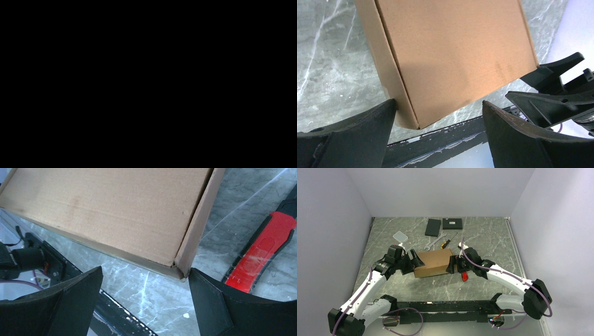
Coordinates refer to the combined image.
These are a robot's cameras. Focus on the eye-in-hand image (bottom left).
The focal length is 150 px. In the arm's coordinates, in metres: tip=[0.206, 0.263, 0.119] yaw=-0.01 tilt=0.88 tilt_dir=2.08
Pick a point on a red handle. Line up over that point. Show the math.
Red handle: pixel (262, 258)
Going straight down, the gripper lands at: (182, 255)
Gap right in the image ≈ 0.101 m
Gap up in the image ≈ 0.007 m
Image right, in the arm's axes = (cos(yaw), sin(yaw)) = (cos(-0.01), sin(-0.01)) = (1.000, -0.010)
Image up, in the arm's axes = (-sin(yaw), cos(yaw)) = (0.010, 1.000)
Move = gap right * image right + gap up * image up = 0.101 * (1.000, -0.010) + 0.007 * (0.010, 1.000) = (0.101, 0.006) m
Goal = tip + move = (0.206, 0.263) + (0.101, 0.006) = (0.307, 0.269) m
Distance to move = sqrt(0.101^2 + 0.006^2) = 0.101 m
Lined up already (within 0.02 m)? 0.101 >= 0.02, so no
